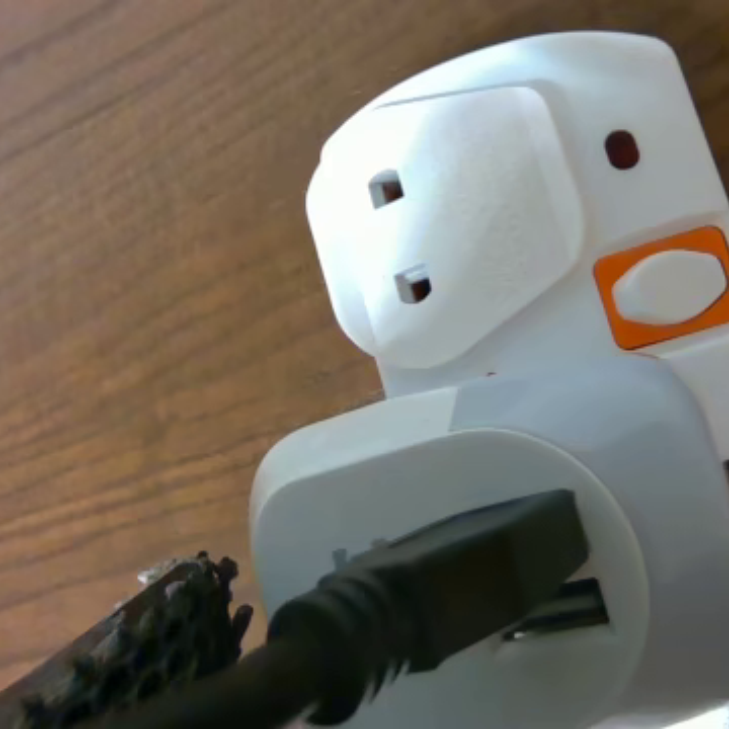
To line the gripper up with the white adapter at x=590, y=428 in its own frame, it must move 3.3 cm up.
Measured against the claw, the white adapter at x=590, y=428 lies right.
